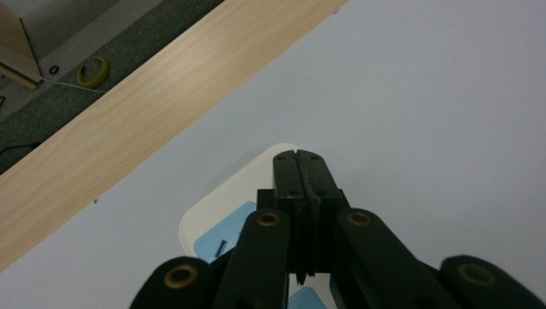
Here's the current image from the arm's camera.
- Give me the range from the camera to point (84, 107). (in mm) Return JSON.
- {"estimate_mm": 1198}
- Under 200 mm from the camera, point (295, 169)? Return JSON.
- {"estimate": true}
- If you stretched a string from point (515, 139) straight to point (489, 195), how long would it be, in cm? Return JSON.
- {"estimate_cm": 3.2}
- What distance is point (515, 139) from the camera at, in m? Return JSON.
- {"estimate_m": 0.136}
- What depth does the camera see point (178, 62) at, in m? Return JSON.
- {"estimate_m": 0.238}
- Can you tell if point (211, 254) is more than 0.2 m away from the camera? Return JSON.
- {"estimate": false}
